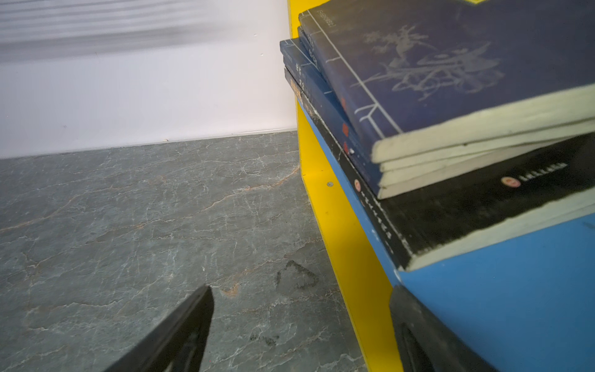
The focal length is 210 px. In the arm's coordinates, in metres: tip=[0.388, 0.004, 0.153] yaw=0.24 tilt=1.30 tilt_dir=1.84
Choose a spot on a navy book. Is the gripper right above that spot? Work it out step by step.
Navy book: at (443, 73)
Where the gripper would land: (311, 360)
Gap right in the picture ≈ 0.066 m
Gap up in the picture ≈ 0.056 m
Picture right, in the arm's axes = (cos(yaw), sin(yaw)) = (cos(0.24), sin(0.24)) = (0.971, 0.238)
Picture up, in the arm's axes = (-sin(yaw), cos(yaw)) = (-0.238, 0.971)
Move = gap right × picture right + gap up × picture up = 0.066 × (0.971, 0.238) + 0.056 × (-0.238, 0.971) = (0.051, 0.070) m
New position = tip + move = (0.388, 0.004) + (0.051, 0.070) = (0.439, 0.074) m
Length of the move = √(0.051² + 0.070²) = 0.087 m
Lined up (within 0.02 m)? 0.087 ≥ 0.02, so no
